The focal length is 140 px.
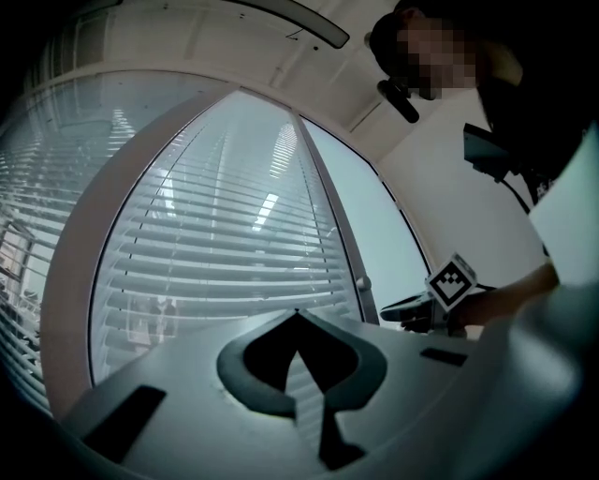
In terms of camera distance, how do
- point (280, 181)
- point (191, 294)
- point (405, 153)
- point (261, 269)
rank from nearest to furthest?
point (191, 294)
point (261, 269)
point (280, 181)
point (405, 153)

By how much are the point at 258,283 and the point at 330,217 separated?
23.9 centimetres

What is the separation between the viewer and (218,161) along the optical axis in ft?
0.802

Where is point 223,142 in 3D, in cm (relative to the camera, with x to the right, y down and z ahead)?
(-18.1, -23.5, 27.8)

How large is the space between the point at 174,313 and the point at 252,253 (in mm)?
125

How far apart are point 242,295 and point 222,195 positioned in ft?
0.548

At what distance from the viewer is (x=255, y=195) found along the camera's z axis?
0.259 m

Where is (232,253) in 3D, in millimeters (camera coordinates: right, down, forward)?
(-90, 18, 183)

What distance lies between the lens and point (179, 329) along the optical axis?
111mm

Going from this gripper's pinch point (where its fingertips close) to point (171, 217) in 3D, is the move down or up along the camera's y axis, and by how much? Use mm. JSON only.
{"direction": "up", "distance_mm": 84}

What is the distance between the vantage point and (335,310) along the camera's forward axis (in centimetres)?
22.7

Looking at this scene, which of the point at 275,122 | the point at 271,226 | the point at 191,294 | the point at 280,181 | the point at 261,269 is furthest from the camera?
the point at 275,122

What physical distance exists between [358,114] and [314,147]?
2.425 metres

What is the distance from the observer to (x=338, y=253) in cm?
29.7

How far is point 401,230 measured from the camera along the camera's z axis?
789 mm

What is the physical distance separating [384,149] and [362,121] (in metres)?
0.836

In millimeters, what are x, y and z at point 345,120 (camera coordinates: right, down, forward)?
(837, -2110, 1975)

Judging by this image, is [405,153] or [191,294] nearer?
[191,294]

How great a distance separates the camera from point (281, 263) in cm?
21.9

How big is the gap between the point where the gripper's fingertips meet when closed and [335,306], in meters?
0.148

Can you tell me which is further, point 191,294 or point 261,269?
point 261,269

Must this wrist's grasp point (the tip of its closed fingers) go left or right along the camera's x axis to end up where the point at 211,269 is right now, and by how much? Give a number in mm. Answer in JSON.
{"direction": "left", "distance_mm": 116}

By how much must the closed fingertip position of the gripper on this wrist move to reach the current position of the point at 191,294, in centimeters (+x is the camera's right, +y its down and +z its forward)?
(-13.0, 0.9, 2.3)

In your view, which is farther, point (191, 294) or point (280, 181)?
point (280, 181)

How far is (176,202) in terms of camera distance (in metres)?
0.164

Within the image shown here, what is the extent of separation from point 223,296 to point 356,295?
236 millimetres

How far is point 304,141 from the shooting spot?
54.3 cm
